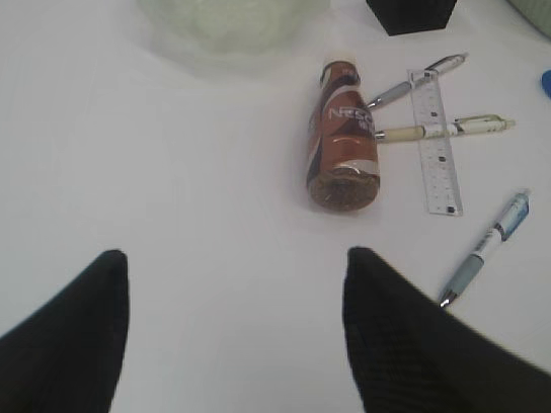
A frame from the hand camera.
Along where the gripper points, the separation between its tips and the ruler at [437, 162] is thirty-two centimetres.
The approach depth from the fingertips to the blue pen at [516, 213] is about twenty-seven centimetres.
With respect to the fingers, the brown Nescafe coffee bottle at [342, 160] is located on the right.
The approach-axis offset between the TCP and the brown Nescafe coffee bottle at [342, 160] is twenty-five centimetres.
